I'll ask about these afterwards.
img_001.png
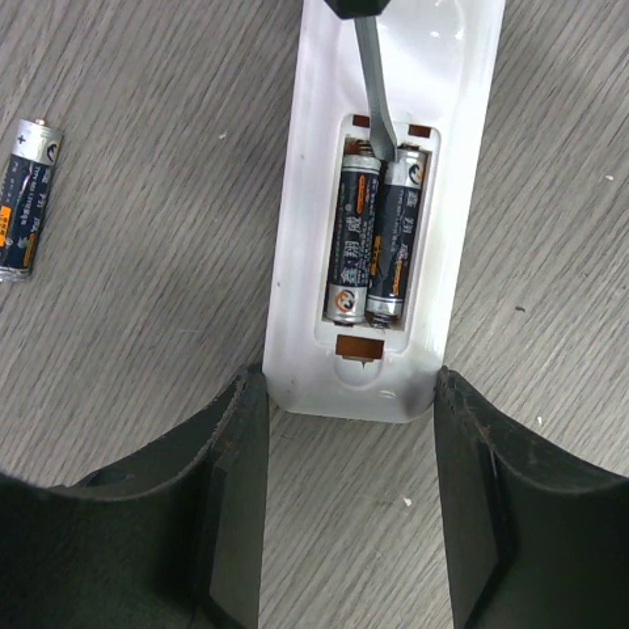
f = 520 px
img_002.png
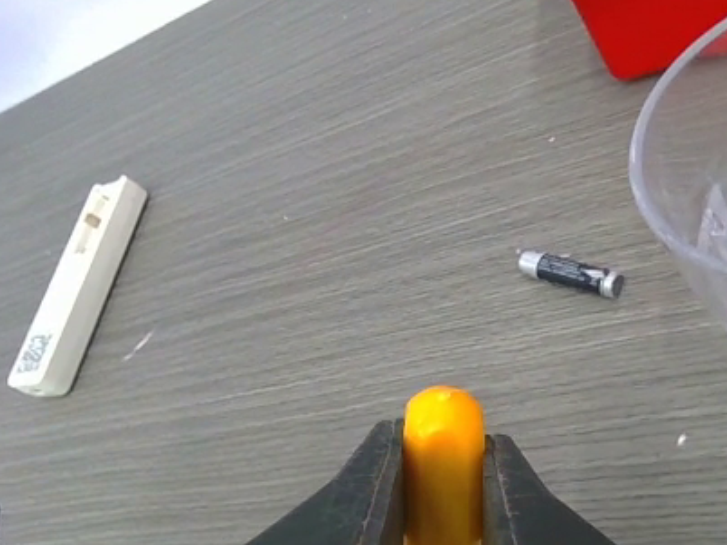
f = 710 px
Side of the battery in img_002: right.
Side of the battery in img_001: left.
